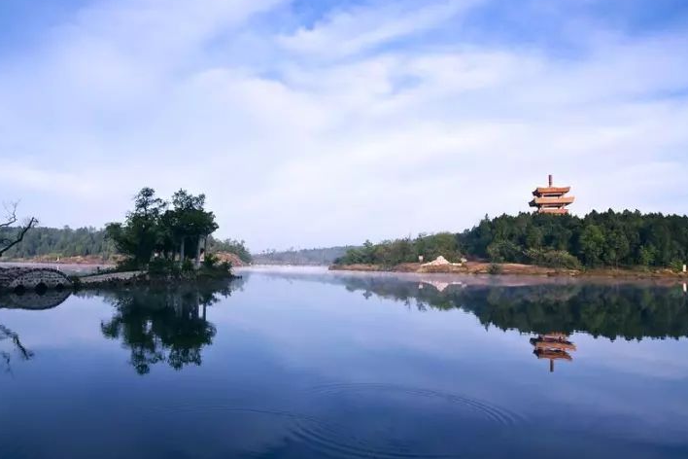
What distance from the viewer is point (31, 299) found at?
22.8 m

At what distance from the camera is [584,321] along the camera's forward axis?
19.1 metres

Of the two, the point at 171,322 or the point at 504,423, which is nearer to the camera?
the point at 504,423

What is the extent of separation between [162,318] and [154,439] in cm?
1154

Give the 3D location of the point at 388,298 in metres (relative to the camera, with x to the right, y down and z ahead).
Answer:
(2.22, 3.62, 28.60)

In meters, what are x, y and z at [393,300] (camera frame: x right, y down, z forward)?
(2.31, 3.52, 26.74)

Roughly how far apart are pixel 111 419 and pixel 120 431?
55 cm

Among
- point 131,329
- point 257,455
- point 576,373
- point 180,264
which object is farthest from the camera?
point 180,264

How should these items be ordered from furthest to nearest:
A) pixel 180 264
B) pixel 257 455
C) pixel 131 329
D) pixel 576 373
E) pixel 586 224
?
1. pixel 586 224
2. pixel 180 264
3. pixel 131 329
4. pixel 576 373
5. pixel 257 455

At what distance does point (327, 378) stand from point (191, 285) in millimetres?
27243

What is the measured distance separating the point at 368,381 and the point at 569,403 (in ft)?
10.0

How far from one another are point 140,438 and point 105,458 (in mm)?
657

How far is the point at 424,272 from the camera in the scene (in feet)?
216

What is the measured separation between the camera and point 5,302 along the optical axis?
20.7m

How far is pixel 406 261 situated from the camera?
74853 millimetres

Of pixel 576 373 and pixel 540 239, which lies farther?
pixel 540 239

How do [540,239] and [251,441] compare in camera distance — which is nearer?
[251,441]

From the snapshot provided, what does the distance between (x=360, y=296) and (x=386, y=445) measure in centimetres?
2394

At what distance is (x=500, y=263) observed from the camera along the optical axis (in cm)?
6581

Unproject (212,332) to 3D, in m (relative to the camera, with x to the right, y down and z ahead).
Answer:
(-3.66, 2.84, 14.47)

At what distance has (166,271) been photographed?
3499 cm

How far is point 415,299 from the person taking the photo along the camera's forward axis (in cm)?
2811

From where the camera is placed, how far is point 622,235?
61047 millimetres
